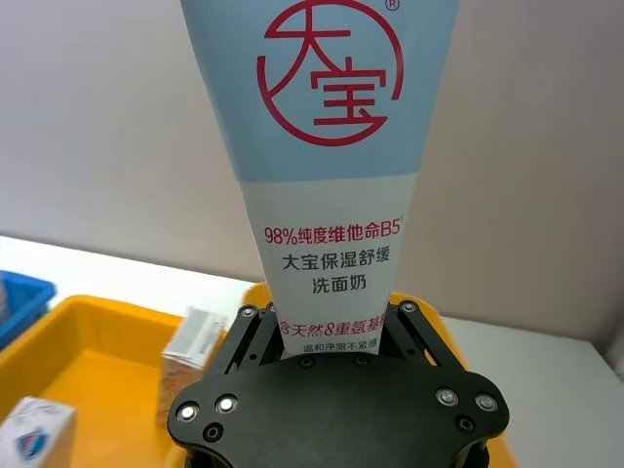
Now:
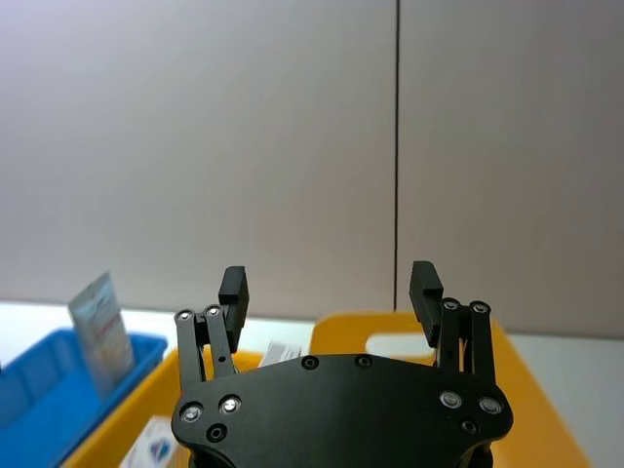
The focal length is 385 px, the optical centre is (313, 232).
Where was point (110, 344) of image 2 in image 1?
out of view
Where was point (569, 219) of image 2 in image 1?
[524, 216]
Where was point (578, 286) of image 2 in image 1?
[512, 280]
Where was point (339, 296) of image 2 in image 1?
hidden
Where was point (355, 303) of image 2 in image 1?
hidden
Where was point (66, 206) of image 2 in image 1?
out of view
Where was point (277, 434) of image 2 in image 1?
on the gripper
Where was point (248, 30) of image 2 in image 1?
out of view
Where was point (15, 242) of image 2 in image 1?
out of view
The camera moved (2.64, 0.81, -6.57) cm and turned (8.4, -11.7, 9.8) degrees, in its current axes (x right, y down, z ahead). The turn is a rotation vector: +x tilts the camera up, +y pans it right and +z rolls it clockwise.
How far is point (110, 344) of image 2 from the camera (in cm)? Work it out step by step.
Same point in image 1: out of view, so can't triangulate
Depth ≈ 40.2 cm
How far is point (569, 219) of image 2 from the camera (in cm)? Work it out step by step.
Same point in image 1: (524, 216)
Lens distortion: small
Corrected for the turn = (524, 216) rotated by (-8.4, 11.7, -9.8) degrees = (638, 226)
Parallax in x = 638 − 569 = 69 px
Pixels from centre = 638 − 313 = 325 px
Depth = (focal length × move right − pixels from centre × move ahead) ÷ parallax = (385 × 2.64 − 325 × (-6.57)) ÷ 69 = (1016.4 − (-2135.25)) ÷ 69 = 3151.65 ÷ 69 = 45.7 cm
